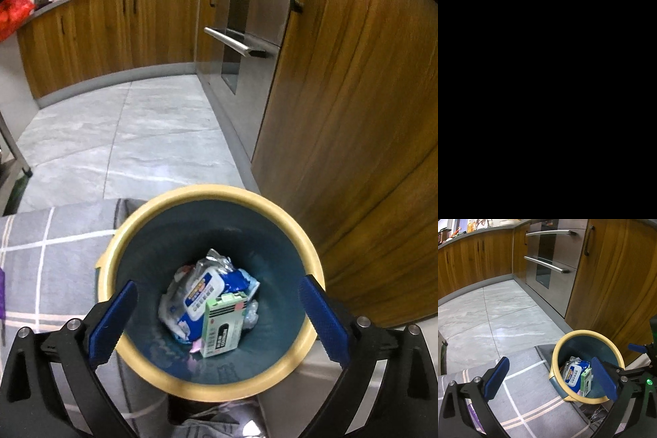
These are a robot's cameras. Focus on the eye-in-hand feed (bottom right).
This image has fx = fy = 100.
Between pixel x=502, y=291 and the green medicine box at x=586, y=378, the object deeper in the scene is pixel x=502, y=291.
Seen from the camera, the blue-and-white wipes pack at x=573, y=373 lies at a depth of 16.0 inches.
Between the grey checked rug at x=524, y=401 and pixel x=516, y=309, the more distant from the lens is pixel x=516, y=309.
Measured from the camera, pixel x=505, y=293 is 39.9 inches away.
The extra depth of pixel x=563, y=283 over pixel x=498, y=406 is 13.2 inches.
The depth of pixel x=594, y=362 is 4.0 inches.
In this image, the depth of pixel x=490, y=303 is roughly 34.2 inches.
